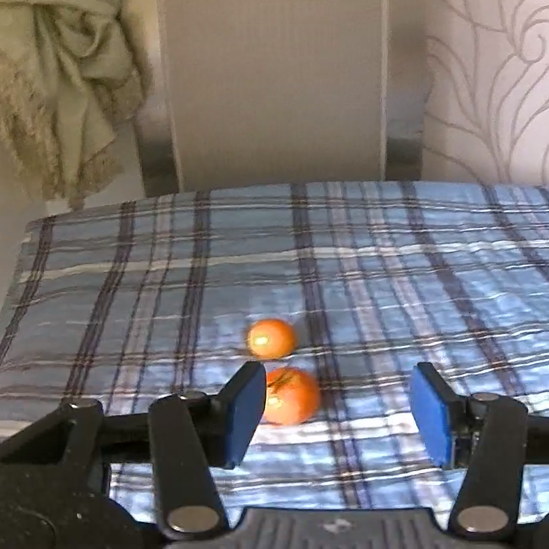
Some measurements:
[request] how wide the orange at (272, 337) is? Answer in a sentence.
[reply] The physical width of the orange at (272, 337) comes out to 3.6 cm.
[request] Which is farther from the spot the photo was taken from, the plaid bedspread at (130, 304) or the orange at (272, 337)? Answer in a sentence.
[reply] Out of the plaid bedspread at (130, 304) and the orange at (272, 337), the one further from the camera is the plaid bedspread.
